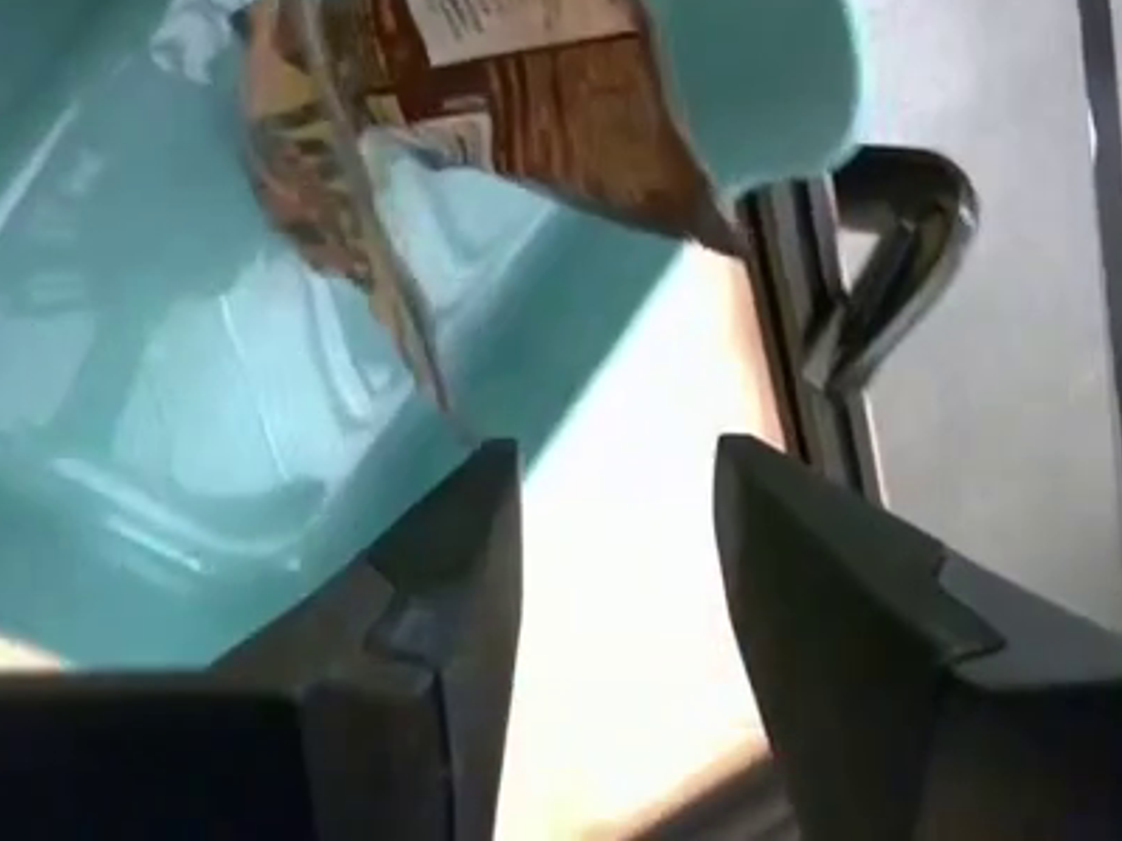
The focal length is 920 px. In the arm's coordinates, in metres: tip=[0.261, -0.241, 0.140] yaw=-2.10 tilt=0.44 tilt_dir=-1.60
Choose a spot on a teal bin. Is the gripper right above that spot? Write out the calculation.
Teal bin: pixel (15, 406)
Going straight down, the gripper lands at: (365, 326)
Offset right in the image ≈ -0.082 m
Offset up in the image ≈ -0.014 m
Image right, in the arm's axes = (cos(yaw), sin(yaw)) = (cos(-2.10), sin(-2.10)) = (-0.505, -0.863)
Image up, in the arm's axes = (-sin(yaw), cos(yaw)) = (0.863, -0.505)
Move = offset right * image right + offset up * image up = -0.082 * (-0.505, -0.863) + (-0.014) * (0.863, -0.505) = (0.029, 0.078) m
Target = tip + move = (0.261, -0.241) + (0.029, 0.078) = (0.290, -0.163) m
Length of the move = sqrt(0.029^2 + 0.078^2) = 0.083 m
Lined up (within 0.02 m)? 0.083 >= 0.02, so no
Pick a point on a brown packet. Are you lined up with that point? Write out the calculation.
Brown packet: pixel (490, 49)
Going straight down, the gripper lands at: (365, 326)
Offset right in the image ≈ 0.010 m
Offset up in the image ≈ 0.062 m
Image right, in the arm's axes = (cos(yaw), sin(yaw)) = (cos(-2.10), sin(-2.10)) = (-0.505, -0.863)
Image up, in the arm's axes = (-sin(yaw), cos(yaw)) = (0.863, -0.505)
Move = offset right * image right + offset up * image up = 0.010 * (-0.505, -0.863) + 0.062 * (0.863, -0.505) = (0.048, -0.040) m
Target = tip + move = (0.261, -0.241) + (0.048, -0.040) = (0.309, -0.281) m
Length of the move = sqrt(0.048^2 + (-0.040)^2) = 0.062 m
Lined up (within 0.02 m)? 0.062 >= 0.02, so no
